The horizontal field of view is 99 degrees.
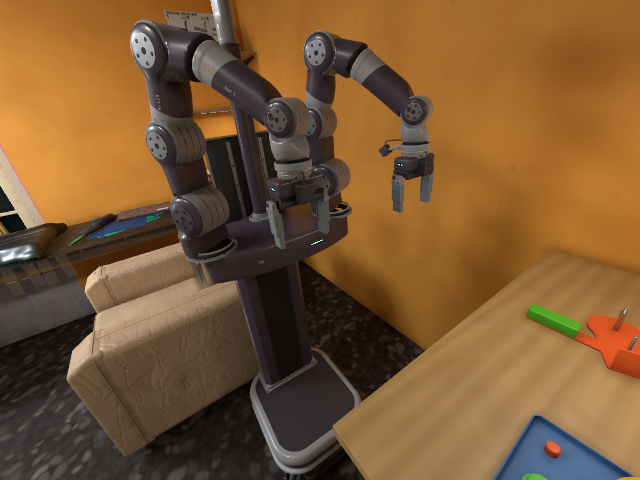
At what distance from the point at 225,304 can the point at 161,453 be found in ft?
2.499

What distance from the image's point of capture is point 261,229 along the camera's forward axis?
794 millimetres

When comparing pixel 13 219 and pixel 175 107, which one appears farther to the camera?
pixel 13 219

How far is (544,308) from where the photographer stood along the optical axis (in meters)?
0.653

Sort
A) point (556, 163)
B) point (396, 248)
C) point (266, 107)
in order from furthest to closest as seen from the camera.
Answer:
point (396, 248) > point (556, 163) > point (266, 107)

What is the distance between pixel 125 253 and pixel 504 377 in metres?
2.629

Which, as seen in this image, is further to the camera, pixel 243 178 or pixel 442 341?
pixel 243 178

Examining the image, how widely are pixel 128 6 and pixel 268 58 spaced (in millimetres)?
942

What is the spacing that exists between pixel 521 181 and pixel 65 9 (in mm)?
2657

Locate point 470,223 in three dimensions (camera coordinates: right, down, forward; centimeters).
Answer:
(62.5, -6.8, 113.4)

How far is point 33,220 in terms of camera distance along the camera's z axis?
1907 mm

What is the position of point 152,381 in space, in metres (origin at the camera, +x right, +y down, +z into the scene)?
(-0.698, 0.590, 1.139)

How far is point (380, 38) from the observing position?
1.201m

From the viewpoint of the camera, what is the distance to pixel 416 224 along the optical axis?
1.372 m

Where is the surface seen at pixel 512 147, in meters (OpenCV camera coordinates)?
(0.650, -0.312, 0.923)

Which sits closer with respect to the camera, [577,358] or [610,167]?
[577,358]

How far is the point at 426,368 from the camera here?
57.2 cm

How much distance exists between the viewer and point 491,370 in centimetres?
55.4

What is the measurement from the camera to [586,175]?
794mm

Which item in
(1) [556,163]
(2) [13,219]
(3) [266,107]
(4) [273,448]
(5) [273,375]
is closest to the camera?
(3) [266,107]

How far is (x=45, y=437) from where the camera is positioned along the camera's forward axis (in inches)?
54.26

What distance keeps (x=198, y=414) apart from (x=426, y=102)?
1.684 metres

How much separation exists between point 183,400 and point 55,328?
5.566 feet
